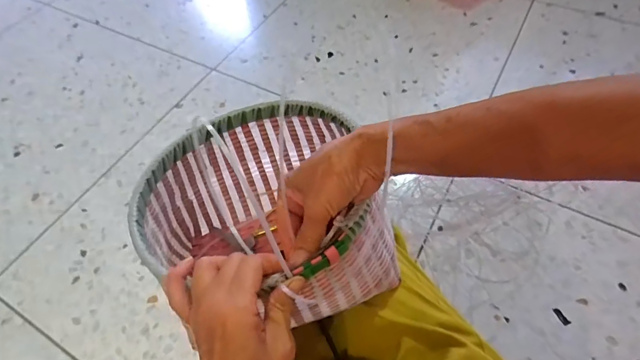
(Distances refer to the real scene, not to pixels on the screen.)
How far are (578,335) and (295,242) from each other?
787 mm

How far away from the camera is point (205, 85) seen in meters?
1.272

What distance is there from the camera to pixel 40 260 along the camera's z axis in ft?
3.032

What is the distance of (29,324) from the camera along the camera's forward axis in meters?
0.851

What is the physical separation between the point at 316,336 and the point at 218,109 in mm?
927

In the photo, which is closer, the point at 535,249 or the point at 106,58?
the point at 535,249

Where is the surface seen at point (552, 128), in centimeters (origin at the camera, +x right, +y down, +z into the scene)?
(14.5, -3.2, 22.8)

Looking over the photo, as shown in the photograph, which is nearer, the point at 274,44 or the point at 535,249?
the point at 535,249

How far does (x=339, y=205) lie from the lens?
0.293 metres

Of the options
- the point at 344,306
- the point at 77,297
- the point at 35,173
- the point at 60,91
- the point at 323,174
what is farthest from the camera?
the point at 60,91

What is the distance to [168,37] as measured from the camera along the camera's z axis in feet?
4.647

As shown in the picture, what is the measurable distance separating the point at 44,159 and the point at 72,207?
23.0cm

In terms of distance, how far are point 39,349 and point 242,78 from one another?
36.60 inches

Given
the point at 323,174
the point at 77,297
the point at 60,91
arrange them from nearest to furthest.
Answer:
the point at 323,174
the point at 77,297
the point at 60,91

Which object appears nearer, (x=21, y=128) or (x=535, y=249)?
(x=535, y=249)

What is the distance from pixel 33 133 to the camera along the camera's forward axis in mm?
1163

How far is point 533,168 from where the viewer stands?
0.245 metres

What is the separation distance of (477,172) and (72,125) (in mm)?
1293

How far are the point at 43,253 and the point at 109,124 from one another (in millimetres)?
432

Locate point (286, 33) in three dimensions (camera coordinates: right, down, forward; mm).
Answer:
(-125, -555, 1394)

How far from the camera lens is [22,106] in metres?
1.237

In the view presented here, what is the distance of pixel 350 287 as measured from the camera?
0.363 metres

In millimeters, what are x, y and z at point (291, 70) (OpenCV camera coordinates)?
(-99, -387, 1292)
